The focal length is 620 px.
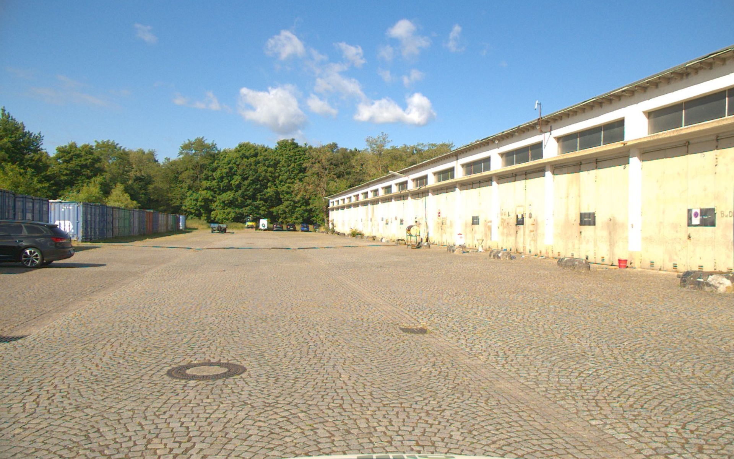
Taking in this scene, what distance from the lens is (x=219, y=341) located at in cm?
790

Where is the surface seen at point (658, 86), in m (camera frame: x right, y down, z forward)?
(8.69, -4.05, 18.78)

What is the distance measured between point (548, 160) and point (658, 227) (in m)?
7.08

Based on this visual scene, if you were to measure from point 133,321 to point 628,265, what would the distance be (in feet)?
52.6

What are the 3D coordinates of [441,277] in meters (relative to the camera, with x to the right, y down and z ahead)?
(1.96, 1.40, 17.58)

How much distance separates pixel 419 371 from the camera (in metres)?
6.56

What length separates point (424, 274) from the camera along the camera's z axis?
18.3 meters

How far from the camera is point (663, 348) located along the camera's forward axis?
25.4ft

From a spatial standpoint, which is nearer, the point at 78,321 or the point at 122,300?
the point at 78,321

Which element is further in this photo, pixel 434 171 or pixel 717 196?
pixel 434 171

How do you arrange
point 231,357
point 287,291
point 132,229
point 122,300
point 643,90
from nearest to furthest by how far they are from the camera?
point 231,357
point 122,300
point 287,291
point 643,90
point 132,229

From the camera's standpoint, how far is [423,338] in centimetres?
889

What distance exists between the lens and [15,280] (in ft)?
52.9

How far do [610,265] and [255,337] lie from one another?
1646 centimetres

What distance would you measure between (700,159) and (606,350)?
11.9m

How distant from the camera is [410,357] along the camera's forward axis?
7300mm

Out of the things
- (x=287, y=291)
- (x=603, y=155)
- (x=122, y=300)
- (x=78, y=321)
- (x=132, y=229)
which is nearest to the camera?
(x=78, y=321)

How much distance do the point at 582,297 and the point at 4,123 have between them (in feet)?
270

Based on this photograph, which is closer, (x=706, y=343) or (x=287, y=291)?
(x=706, y=343)

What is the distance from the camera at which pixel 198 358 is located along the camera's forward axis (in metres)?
6.95

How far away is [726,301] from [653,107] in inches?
356

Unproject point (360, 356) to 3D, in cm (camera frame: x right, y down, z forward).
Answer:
(-15, 145, 720)

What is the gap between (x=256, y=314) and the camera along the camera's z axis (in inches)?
407
